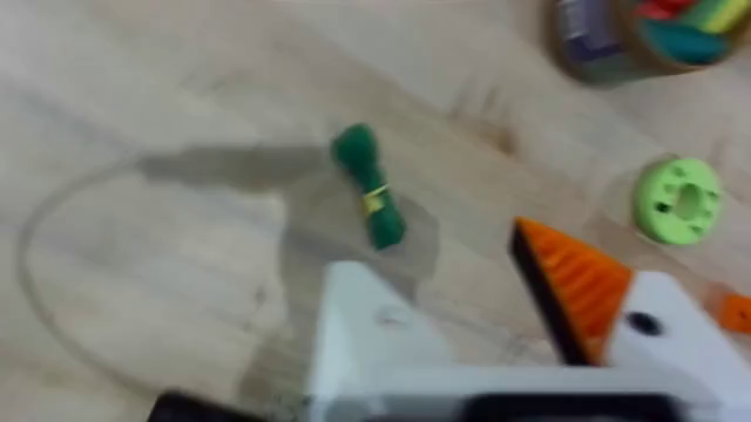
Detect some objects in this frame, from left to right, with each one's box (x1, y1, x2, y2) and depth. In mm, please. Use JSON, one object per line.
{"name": "green thread bundle", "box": [332, 123, 406, 250], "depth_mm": 333}
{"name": "light green plastic ring", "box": [634, 158, 722, 245], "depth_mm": 443}
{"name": "orange plastic part", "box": [716, 293, 751, 334], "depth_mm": 464}

